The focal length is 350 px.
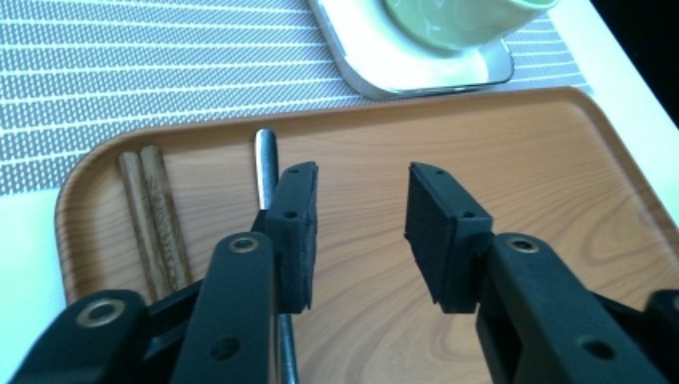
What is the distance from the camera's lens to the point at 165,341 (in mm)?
60

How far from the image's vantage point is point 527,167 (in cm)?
23.7

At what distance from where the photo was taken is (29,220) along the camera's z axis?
119 millimetres

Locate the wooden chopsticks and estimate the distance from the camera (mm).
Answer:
(154, 216), 131 mm

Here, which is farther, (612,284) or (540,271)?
(612,284)

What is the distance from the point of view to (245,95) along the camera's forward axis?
0.173m

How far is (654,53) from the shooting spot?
420 millimetres

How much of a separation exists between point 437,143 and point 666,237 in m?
0.222

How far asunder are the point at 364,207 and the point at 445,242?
0.302 ft

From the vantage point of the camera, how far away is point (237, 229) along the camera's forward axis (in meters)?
0.144

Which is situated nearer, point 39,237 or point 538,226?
point 39,237

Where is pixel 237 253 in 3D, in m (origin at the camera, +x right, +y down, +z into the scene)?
(-0.020, 0.012, 0.068)

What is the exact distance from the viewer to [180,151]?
0.475 feet

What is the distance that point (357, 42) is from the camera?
21.3 centimetres

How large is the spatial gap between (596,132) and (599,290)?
0.490 feet

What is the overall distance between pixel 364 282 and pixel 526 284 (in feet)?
0.324

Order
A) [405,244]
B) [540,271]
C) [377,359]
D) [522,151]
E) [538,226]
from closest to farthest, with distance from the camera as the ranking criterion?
[540,271]
[377,359]
[405,244]
[538,226]
[522,151]

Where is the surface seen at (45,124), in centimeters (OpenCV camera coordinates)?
(-11.3, -2.6, 13.2)
